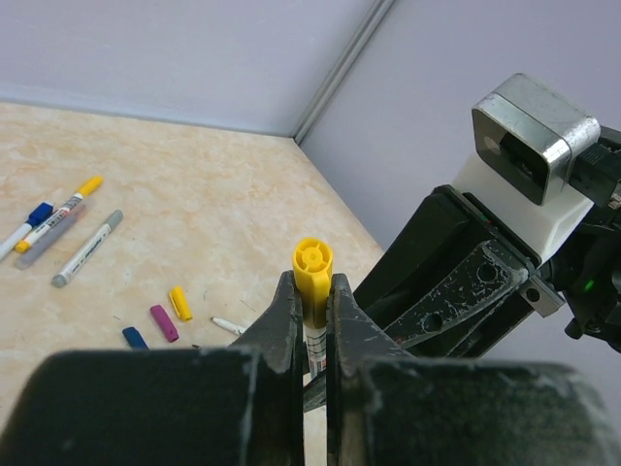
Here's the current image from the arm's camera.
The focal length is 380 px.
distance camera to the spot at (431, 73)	72.7 cm
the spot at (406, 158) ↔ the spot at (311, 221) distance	24.8 cm
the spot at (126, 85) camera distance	59.9 cm
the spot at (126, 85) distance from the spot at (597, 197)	65.0 cm
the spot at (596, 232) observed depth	21.6 cm
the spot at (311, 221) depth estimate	69.7 cm
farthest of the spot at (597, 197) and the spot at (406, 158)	The spot at (406, 158)
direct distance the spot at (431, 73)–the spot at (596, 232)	60.1 cm
